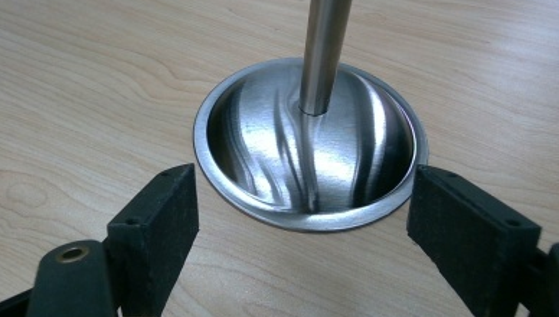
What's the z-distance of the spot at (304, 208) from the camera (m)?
0.163 m
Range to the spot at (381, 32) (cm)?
28.1 cm
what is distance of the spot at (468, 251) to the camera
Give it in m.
0.075 m
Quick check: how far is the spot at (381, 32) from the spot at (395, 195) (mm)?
175 mm
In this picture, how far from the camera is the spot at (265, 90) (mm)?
214 mm
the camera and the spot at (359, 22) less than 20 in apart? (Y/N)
Y
